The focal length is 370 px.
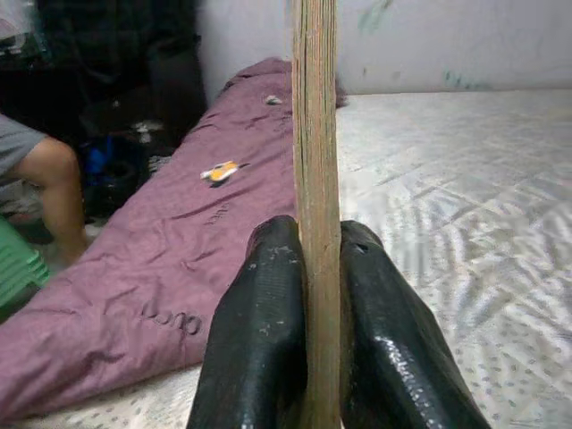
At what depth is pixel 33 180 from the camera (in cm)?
99.4

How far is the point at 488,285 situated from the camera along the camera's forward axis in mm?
549

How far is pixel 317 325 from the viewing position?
7.5cm

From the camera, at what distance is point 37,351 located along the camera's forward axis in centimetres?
43.4

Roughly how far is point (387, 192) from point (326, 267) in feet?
2.46

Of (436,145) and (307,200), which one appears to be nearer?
(307,200)

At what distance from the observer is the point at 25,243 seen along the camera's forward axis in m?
1.09

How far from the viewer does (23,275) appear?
42.62 inches

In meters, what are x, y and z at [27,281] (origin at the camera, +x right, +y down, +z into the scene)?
(-0.791, 0.203, 1.093)

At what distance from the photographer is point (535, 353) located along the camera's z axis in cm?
45.1

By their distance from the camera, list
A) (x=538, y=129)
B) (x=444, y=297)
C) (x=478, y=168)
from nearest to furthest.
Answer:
(x=444, y=297) → (x=478, y=168) → (x=538, y=129)

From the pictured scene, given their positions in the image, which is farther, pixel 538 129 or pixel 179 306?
pixel 538 129

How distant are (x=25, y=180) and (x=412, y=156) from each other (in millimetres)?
1051

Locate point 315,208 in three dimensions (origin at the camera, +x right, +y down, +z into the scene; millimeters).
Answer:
(6, -1, 78)

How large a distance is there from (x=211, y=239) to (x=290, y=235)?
2.015ft

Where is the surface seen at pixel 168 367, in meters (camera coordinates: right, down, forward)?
(-0.156, 0.199, 0.469)

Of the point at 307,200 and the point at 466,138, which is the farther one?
the point at 466,138

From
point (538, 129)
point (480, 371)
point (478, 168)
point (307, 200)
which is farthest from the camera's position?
point (538, 129)

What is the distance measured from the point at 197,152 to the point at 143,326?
0.65m

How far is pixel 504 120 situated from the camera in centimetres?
106.6

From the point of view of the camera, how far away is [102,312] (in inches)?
18.88

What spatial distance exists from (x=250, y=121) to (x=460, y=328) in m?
0.88

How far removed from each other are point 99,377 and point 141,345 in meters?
0.06
